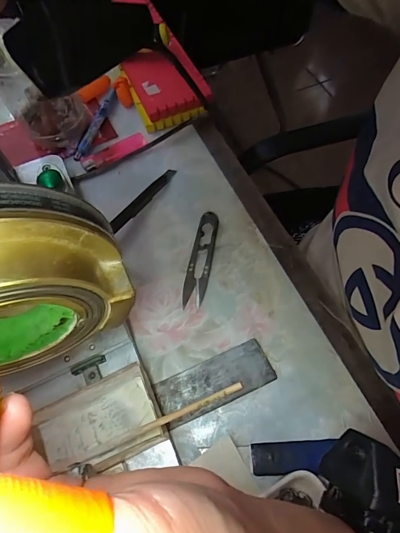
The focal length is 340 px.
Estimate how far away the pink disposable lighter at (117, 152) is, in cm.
39.9
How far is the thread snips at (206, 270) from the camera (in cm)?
33.5
